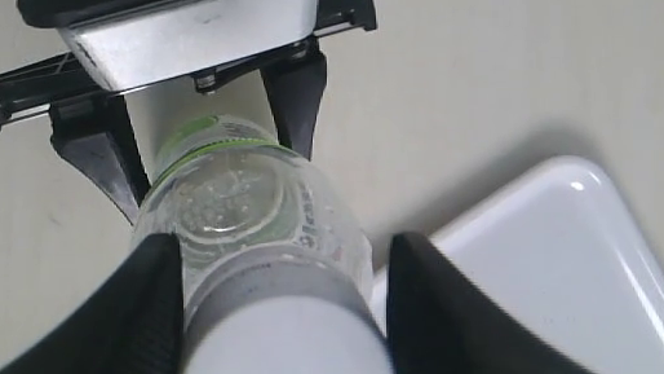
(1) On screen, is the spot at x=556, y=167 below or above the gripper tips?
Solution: above
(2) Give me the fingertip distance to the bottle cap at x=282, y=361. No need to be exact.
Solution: 2 centimeters
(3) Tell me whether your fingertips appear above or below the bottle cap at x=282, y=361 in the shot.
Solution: above
